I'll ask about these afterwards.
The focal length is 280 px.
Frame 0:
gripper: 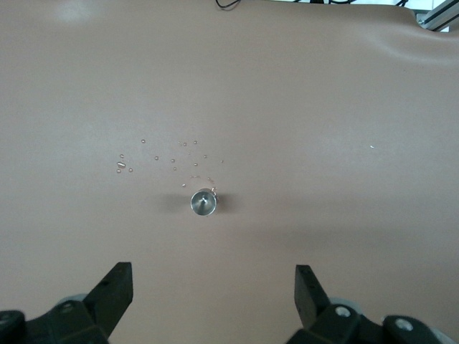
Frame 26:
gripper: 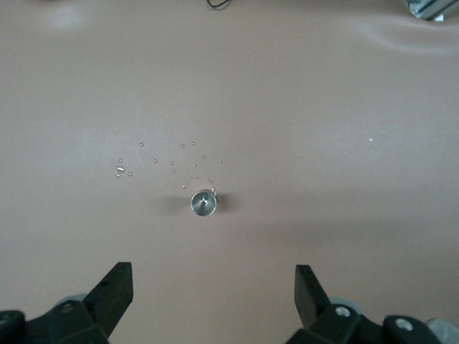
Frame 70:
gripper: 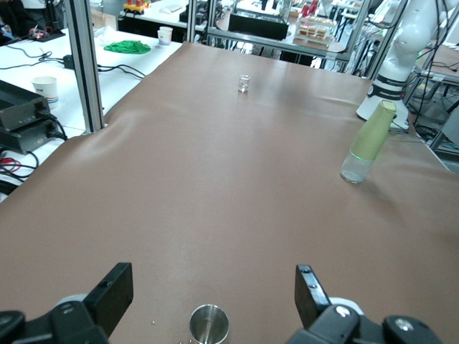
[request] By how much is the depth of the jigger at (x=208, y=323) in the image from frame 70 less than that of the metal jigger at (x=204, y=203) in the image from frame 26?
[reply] 19.5 cm.
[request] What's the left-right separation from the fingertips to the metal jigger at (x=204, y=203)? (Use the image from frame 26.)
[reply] 4.4 cm to the left.
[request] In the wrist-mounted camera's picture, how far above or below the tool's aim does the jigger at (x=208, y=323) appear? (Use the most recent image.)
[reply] 13.5 cm down.
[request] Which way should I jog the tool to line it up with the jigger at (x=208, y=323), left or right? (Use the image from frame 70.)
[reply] Left.
